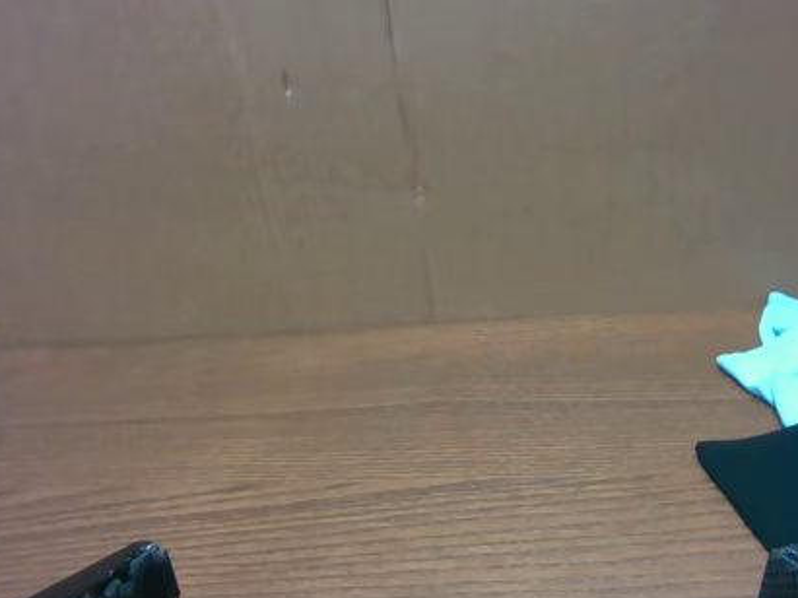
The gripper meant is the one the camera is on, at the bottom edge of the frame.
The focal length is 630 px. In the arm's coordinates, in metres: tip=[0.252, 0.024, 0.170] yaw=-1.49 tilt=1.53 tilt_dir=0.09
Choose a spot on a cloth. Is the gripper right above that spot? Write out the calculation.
Cloth: at (779, 371)
Where the gripper would land: below the image
Offset right in the image ≈ 0.213 m
Offset up in the image ≈ 0.341 m
Image right, in the arm's axes = (cos(yaw), sin(yaw)) = (cos(-1.49), sin(-1.49)) = (0.081, -0.997)
Image up, in the arm's axes = (-sin(yaw), cos(yaw)) = (0.997, 0.081)
Move = offset right × image right + offset up × image up = 0.213 × (0.081, -0.997) + 0.341 × (0.997, 0.081) = (0.357, -0.185) m
New position = tip + move = (0.252, 0.024) + (0.357, -0.185) = (0.609, -0.161) m
Length of the move = √(0.357² + (-0.185)²) = 0.402 m
Lined up (within 0.02 m)? 0.402 ≥ 0.02, so no
